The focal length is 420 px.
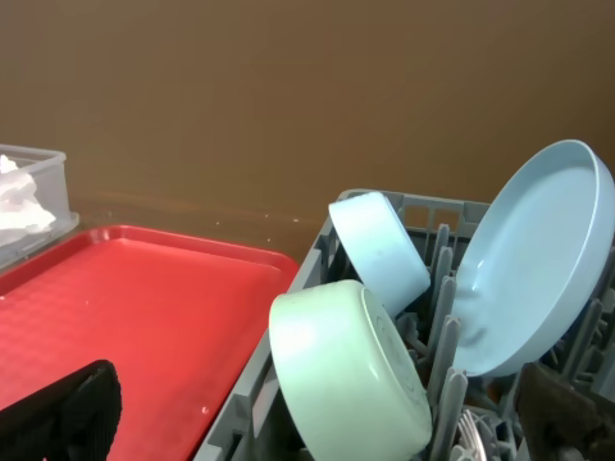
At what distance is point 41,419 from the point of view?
0.229 ft

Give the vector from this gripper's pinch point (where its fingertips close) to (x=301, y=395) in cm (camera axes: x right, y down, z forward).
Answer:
(-0.5, 4.2, 9.8)

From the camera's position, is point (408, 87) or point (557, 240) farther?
point (408, 87)

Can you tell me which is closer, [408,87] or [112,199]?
[408,87]

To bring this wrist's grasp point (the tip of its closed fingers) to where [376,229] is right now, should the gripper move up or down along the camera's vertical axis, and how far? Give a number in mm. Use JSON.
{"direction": "up", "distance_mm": 35}

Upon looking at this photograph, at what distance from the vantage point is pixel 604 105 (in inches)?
19.46

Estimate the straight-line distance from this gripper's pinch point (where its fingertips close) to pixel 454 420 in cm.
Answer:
18.5

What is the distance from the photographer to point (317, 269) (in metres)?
0.332

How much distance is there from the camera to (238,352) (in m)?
0.370

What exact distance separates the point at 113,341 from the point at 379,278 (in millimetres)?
247

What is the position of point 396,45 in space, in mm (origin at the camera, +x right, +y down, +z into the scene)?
(115, -238, 529)

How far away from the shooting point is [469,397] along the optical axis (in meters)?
0.323

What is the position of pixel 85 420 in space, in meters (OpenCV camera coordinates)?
(-0.043, 0.037, 0.082)

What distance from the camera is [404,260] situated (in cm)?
32.8

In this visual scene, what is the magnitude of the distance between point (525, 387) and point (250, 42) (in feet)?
1.908

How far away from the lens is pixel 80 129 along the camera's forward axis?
703 millimetres

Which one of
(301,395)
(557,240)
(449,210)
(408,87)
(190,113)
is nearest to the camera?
(301,395)

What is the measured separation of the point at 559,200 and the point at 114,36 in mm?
632

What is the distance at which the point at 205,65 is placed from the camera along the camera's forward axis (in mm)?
605

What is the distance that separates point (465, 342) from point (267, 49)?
0.454 m

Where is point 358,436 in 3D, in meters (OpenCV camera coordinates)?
(0.023, 0.094, 0.190)

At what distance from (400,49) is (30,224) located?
1.722ft

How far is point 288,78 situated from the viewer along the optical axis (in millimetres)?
581

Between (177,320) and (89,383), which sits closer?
(89,383)

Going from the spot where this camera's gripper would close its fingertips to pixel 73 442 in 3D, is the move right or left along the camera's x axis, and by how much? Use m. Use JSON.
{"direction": "left", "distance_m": 0.047}

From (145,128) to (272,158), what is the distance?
0.216m

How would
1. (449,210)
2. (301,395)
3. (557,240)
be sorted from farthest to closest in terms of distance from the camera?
(449,210), (557,240), (301,395)
